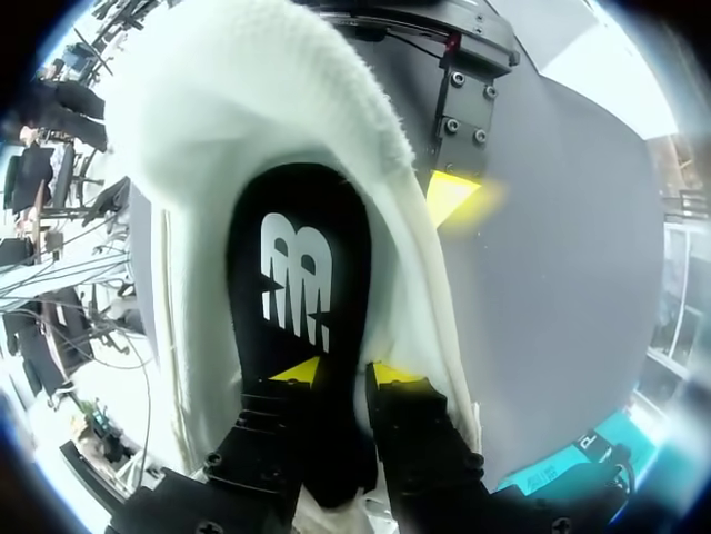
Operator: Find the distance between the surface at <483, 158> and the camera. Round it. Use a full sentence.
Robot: In this image, the depth of the surface at <483, 158> is roughly 7 cm.
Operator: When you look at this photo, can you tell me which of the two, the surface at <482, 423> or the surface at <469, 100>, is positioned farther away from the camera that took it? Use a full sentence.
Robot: Comparing how far the surface at <482, 423> and the surface at <469, 100> are from the camera, the farther is the surface at <482, 423>.
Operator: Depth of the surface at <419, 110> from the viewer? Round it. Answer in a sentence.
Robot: The distance between the camera and the surface at <419, 110> comes out to 11 cm.
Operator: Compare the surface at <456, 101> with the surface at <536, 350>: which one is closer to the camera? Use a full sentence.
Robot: Comparing how far the surface at <456, 101> and the surface at <536, 350> are from the camera, the nearer is the surface at <456, 101>.
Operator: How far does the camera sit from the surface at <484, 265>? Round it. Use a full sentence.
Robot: From where the picture was taken, the surface at <484, 265> is about 12 cm away.
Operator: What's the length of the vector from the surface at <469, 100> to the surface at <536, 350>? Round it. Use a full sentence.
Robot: The actual distance between the surface at <469, 100> and the surface at <536, 350> is close to 17 cm.
